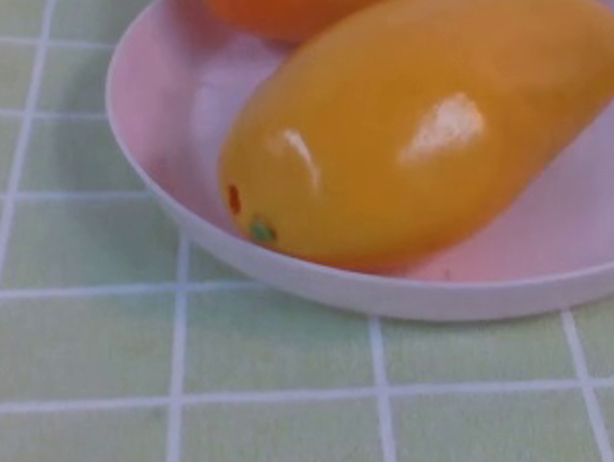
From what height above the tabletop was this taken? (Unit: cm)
21.3
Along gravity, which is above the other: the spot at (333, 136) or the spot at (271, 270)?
spot at (333, 136)
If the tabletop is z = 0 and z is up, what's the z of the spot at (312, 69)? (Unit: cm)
5.2
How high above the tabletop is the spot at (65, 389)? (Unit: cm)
0.0
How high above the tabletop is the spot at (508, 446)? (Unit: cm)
0.0
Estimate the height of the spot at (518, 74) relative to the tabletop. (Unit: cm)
5.0
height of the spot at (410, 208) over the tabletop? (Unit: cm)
3.5
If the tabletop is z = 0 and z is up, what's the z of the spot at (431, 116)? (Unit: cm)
5.0
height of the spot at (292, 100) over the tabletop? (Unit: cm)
5.0
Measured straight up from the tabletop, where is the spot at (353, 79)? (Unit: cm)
5.4
